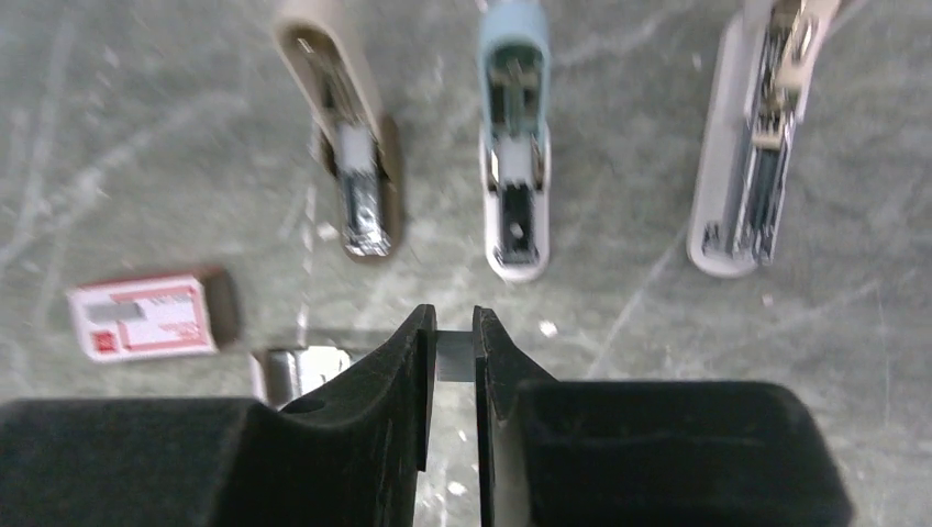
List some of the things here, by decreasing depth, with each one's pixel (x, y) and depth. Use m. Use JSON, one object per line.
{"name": "red and white box", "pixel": [188, 312], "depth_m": 0.218}
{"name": "blue and white stapler", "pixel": [513, 58], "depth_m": 0.145}

